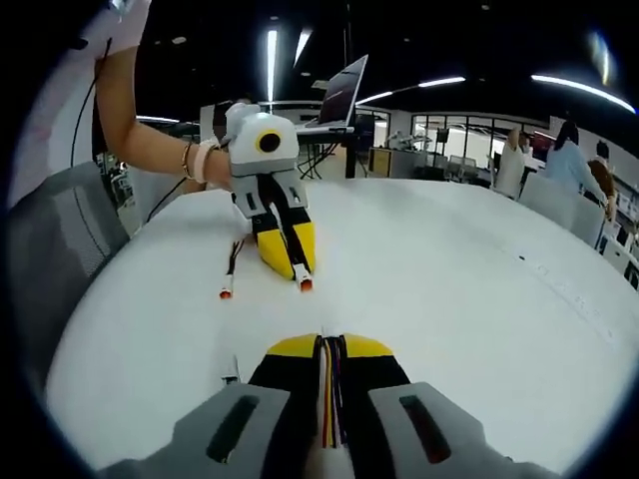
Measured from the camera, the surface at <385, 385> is 3 in away.
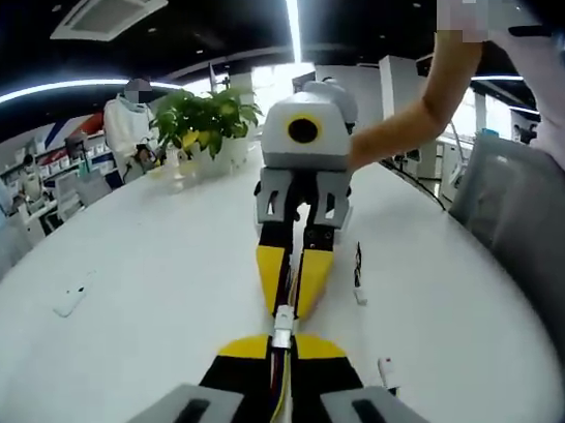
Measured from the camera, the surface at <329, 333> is 6 in away.
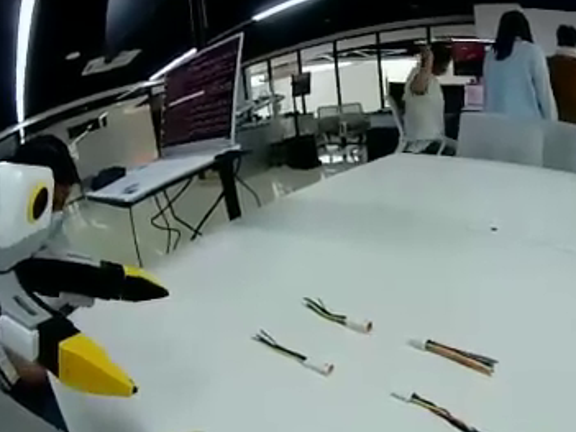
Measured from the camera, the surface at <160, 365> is 13 in away.
